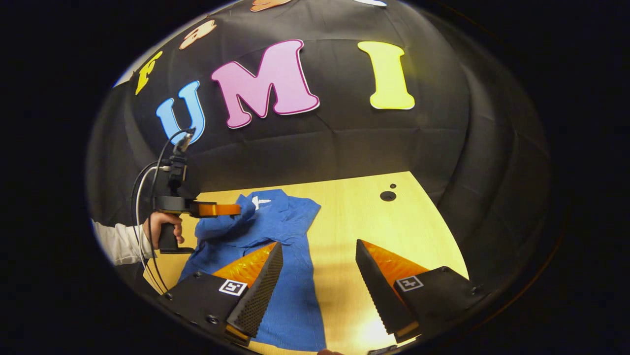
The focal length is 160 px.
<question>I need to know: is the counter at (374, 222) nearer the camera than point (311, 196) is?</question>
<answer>Yes</answer>
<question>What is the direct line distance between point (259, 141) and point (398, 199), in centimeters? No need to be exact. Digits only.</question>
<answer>57</answer>
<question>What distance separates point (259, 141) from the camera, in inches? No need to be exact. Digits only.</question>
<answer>22</answer>
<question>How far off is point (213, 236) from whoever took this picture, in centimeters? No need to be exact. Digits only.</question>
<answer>45</answer>
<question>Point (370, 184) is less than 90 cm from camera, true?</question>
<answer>Yes</answer>
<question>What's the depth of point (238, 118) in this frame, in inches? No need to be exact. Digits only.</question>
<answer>20</answer>
